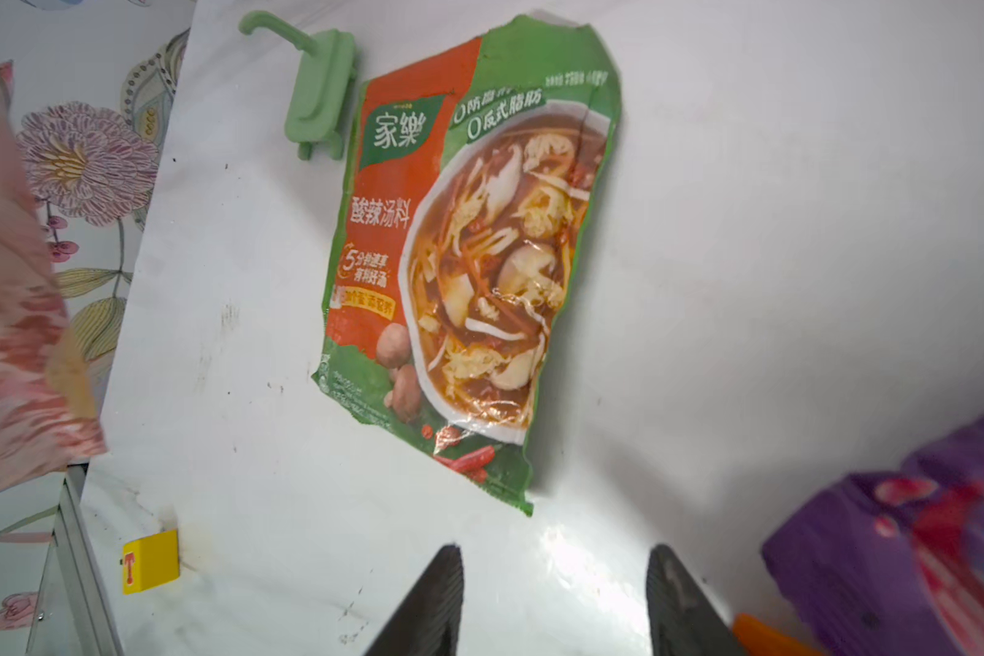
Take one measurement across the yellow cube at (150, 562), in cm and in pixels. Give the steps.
Actual size ≈ 3.0 cm
Opposite edges: (143, 538), (157, 586)
Size in pixels = √((157 − 143)² + (586 − 538)²) = 50 px
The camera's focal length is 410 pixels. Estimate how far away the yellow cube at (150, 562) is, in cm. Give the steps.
Distance from the camera = focal length × actual size / size in pixels = 410 × 3.0 / 50 = 24.6 cm
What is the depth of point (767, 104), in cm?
10.7
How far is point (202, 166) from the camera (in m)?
0.288
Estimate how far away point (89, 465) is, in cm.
37.4
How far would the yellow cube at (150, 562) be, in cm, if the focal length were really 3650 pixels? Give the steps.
Distance from the camera = focal length × actual size / size in pixels = 3650 × 3.0 / 50 = 219.0 cm
